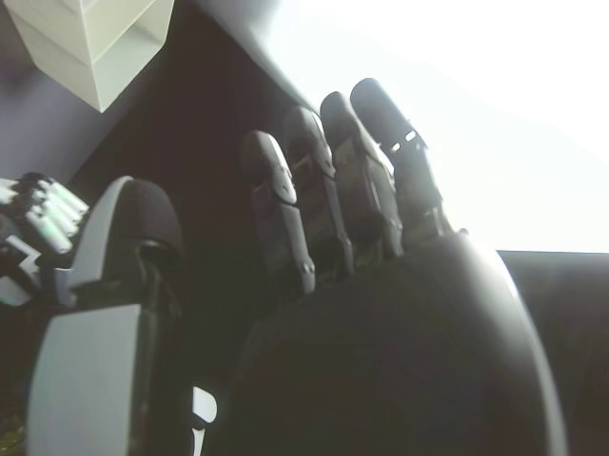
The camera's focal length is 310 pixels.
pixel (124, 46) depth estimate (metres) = 0.39
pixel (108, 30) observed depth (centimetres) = 29
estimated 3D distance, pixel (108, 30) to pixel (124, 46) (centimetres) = 12
